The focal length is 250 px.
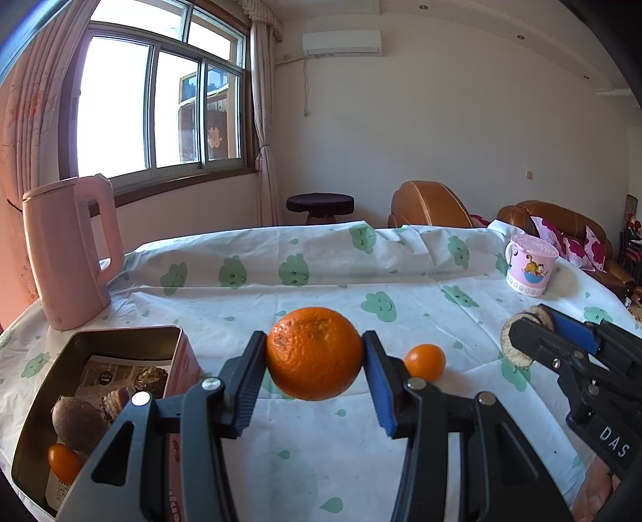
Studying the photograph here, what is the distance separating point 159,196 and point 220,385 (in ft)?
4.765

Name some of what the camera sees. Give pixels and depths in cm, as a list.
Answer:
- tin (176, 333): 19.5 cm
- orange (315, 353): 9.8 cm

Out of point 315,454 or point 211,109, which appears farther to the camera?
point 211,109

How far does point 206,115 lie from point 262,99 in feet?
2.084

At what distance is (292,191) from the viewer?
2483 mm

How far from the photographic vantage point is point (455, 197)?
4.043 feet

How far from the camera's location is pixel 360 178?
7.620 feet

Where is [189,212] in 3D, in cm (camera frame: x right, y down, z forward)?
(-81.8, -40.6, 142.4)

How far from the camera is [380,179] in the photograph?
2.285 metres

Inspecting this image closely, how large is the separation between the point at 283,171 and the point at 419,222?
5.400 ft

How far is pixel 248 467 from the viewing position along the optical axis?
0.125 meters

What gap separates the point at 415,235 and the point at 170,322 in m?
0.401

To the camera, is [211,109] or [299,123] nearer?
[211,109]

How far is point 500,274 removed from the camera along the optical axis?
37.1 centimetres

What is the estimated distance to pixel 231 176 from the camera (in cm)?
182.7

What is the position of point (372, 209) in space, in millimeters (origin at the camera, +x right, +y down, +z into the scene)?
(606, -672, 2435)

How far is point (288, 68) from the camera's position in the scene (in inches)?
75.08
